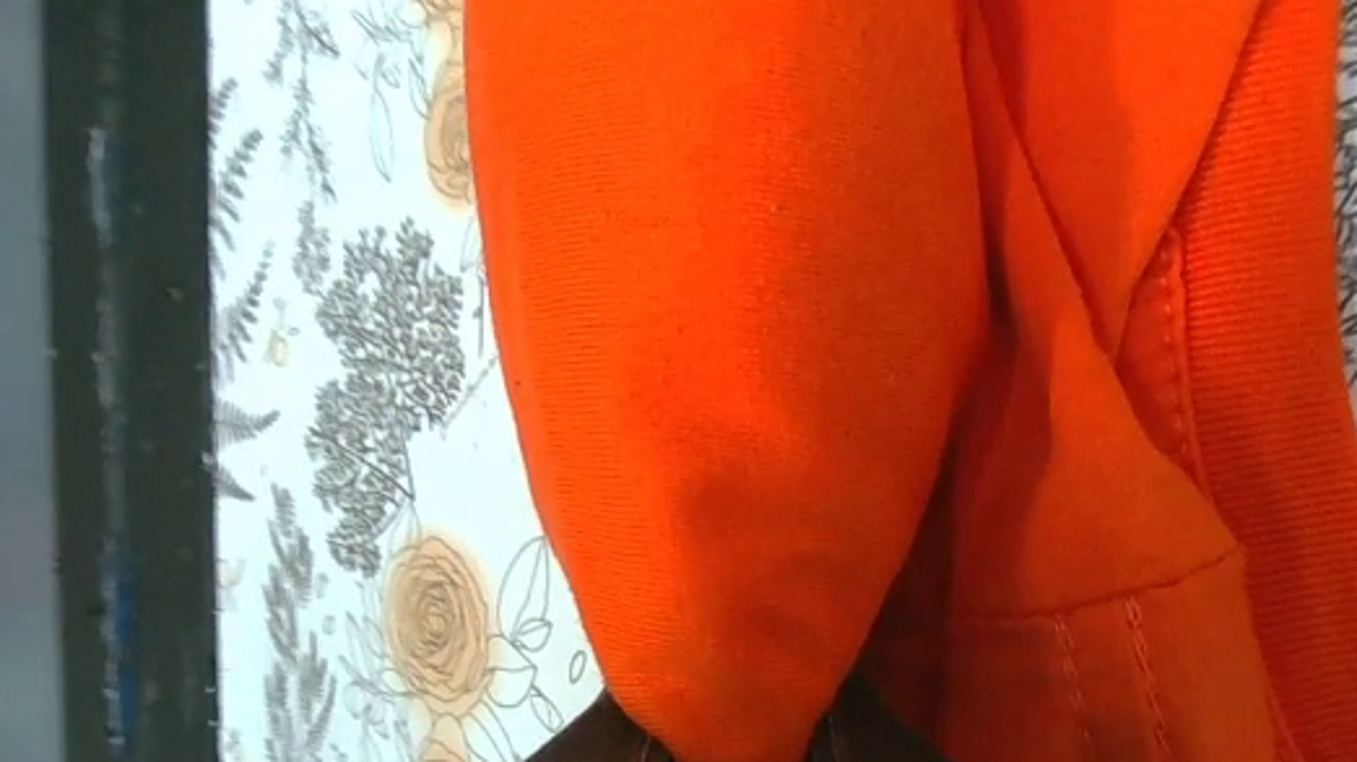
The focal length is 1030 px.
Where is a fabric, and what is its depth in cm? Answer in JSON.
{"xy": [905, 198], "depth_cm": 10.3}
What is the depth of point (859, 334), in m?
0.100
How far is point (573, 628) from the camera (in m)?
0.201
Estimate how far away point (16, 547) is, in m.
0.407
